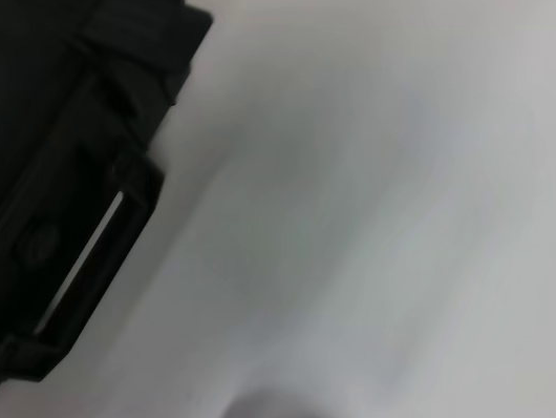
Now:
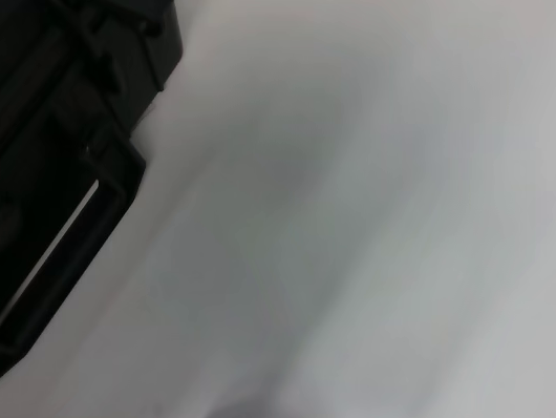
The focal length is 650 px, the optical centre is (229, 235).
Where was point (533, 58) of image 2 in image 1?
[516, 57]
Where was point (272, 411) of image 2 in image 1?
[289, 392]
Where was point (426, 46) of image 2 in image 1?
[416, 51]
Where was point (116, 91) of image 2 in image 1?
[136, 117]
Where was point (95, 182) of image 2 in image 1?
[120, 193]
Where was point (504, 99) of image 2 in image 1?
[490, 97]
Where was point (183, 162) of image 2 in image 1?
[197, 170]
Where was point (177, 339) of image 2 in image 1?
[201, 332]
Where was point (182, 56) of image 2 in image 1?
[191, 71]
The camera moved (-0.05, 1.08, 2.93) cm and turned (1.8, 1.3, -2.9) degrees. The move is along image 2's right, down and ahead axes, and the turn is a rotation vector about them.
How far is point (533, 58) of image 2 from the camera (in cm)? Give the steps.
Same point in image 1: (516, 57)
Lens distortion: small
With the camera's turn undone = (516, 57) rotated by (-1.8, -1.3, 2.9) degrees = (504, 94)
Disparity in y = 94 - 58 = 36 px
Pixels from centre = 94 - 235 = -141 px
Depth = (focal length * move down - pixels from centre * move ahead) / disparity = (650 * 1.08 - (-141) * 2.93) / 36 = (702 - (-413.13)) / 36 = 1115.13 / 36 = 31.0 cm
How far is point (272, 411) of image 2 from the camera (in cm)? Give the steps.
Same point in image 1: (289, 392)
Lens distortion: small
With the camera's turn undone = (289, 392) rotated by (-1.8, -1.3, 2.9) degrees = (266, 416)
Disparity in x = 266 - 272 = -6 px, too small to triangulate
Depth: about 28.1 cm
